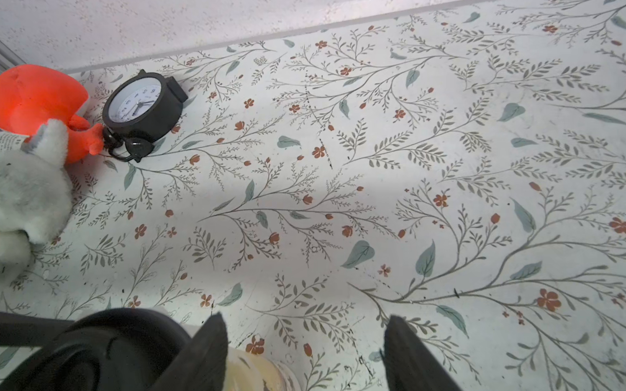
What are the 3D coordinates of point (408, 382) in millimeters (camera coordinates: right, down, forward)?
(26, 47, 80)

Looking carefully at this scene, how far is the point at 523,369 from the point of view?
0.22 m

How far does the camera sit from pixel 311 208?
31.2 centimetres

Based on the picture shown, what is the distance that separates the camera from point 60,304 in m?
0.32

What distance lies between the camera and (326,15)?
476mm

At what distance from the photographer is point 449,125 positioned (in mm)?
324

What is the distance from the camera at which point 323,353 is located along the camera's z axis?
250mm

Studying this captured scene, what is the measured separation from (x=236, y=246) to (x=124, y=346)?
211mm

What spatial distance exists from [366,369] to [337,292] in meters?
0.06

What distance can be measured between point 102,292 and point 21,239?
0.14m

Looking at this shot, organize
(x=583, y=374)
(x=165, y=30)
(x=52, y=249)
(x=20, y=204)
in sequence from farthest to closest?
1. (x=165, y=30)
2. (x=52, y=249)
3. (x=20, y=204)
4. (x=583, y=374)

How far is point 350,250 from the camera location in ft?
0.93

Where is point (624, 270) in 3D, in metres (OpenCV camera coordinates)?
(0.247, 0.055, 0.234)

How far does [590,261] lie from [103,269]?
1.592 ft

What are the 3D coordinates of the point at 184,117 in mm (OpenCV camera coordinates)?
(-198, -113, 422)

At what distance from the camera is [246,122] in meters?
0.39

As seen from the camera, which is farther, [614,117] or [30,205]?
[30,205]

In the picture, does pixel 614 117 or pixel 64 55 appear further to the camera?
pixel 64 55

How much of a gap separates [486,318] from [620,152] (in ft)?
0.67

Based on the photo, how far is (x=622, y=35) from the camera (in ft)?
1.08

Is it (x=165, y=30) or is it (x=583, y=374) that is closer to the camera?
(x=583, y=374)

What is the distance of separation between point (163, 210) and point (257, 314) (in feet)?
0.59

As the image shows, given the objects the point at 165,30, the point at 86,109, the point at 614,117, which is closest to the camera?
the point at 614,117
